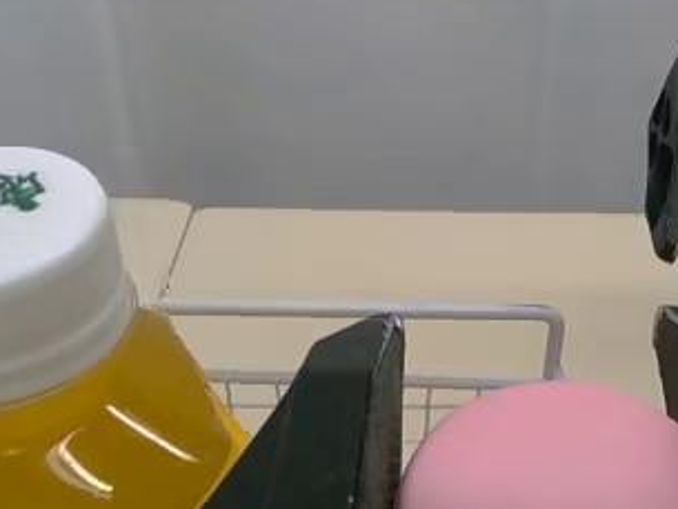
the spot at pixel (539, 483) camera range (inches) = 2.9
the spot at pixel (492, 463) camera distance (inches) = 3.0
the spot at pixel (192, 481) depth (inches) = 4.7
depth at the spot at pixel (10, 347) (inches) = 4.1
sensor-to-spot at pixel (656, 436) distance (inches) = 3.1
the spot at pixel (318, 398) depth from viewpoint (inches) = 3.1
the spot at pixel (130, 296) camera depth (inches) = 4.7
